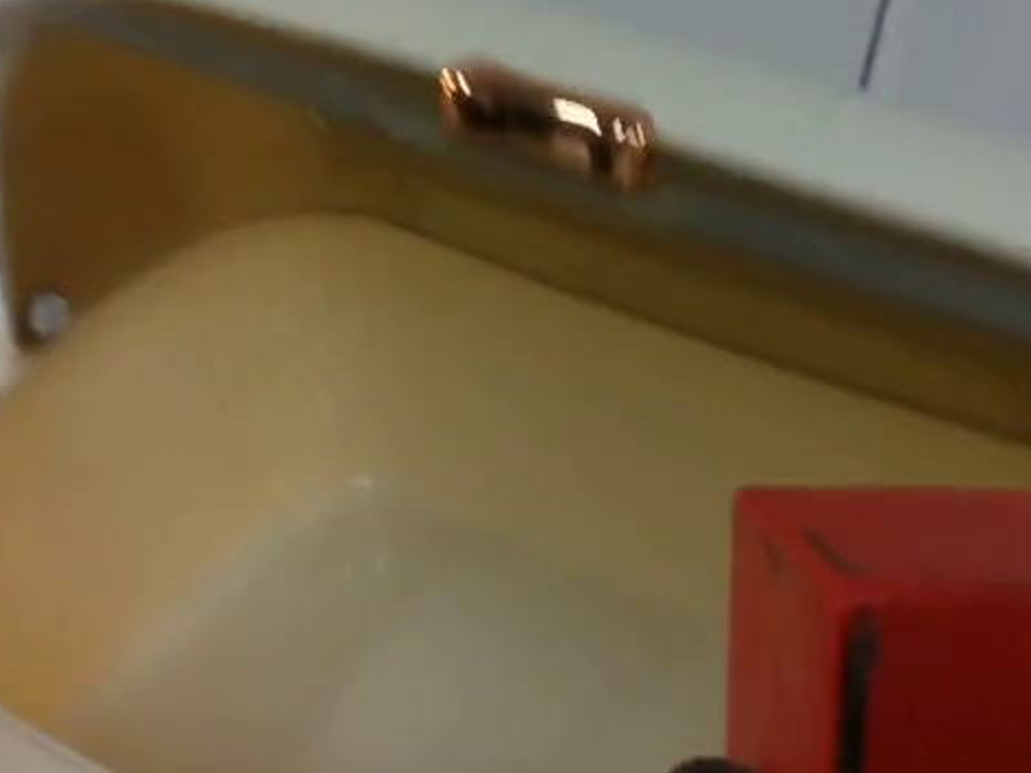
Question: To tow the red block at pixel (983, 714) further from the centre of the photo, which side of it should the rope be tied to, left or right?
1: right
2: left
Answer: 1

Question: If arms enter from the left and right edges of the photo and the nearer arm always does the grasp, should the right arm take the red block at pixel (983, 714)?
1: yes
2: no
Answer: 1

